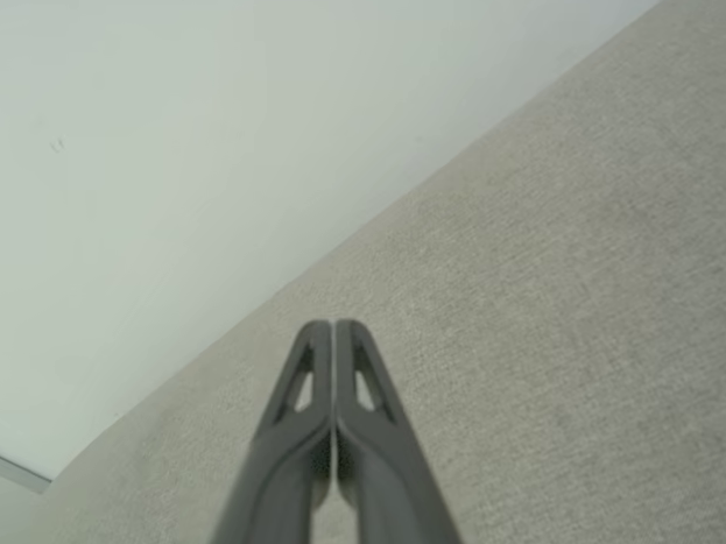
**Question:** I'm trying to tell which is farther from the camera, point <75, 98> or point <689, 53>.
**Answer:** Point <75, 98>.

**Question:** Distance of point <679, 230> relative to point <689, 53>? Round it. Spell it out.
**Answer:** Fourteen centimetres.

**Question:** distance from camera to point <679, 230>? Round it. Spell it out.
**Answer:** Twenty-five centimetres.

**Question:** Is the gap between the camera and point <203, 162> smaller than 50 centimetres?
**Answer:** No.

**Question:** Depth comparison between point <542, 210> and point <57, 528>: which is farther?
**Answer:** Point <57, 528>.

